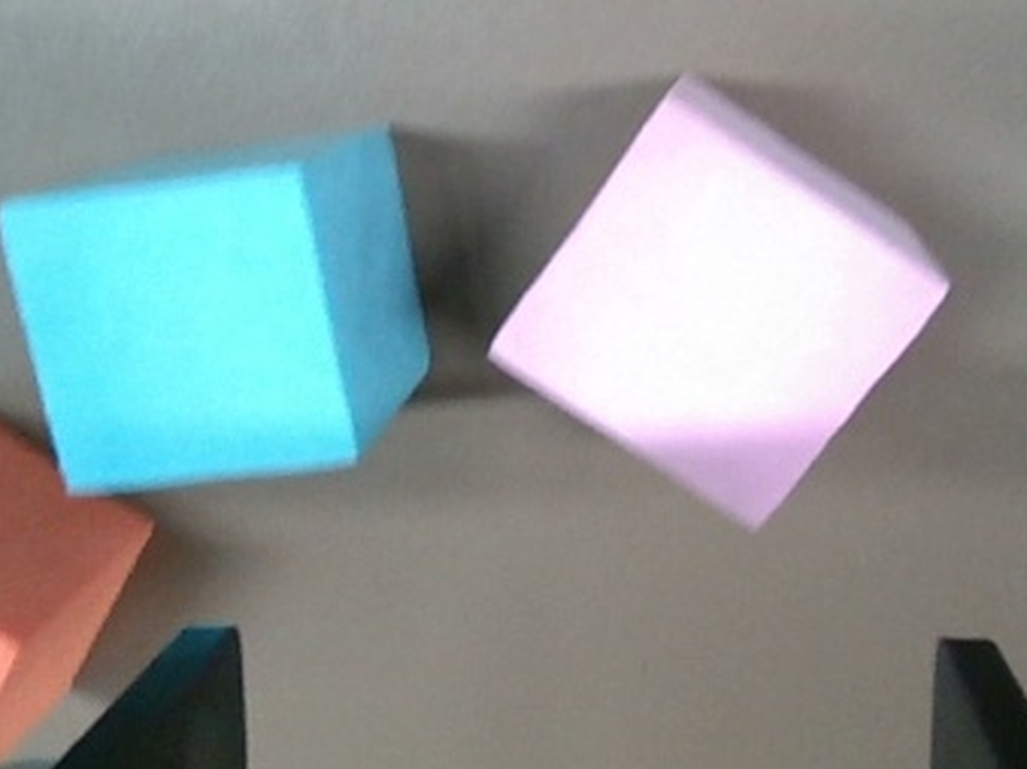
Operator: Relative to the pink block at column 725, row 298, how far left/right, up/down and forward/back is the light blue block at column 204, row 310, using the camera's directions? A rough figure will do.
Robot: left by 0.10 metres, down by 0.00 metres, forward by 0.01 metres
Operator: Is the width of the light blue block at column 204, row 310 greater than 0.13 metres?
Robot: no
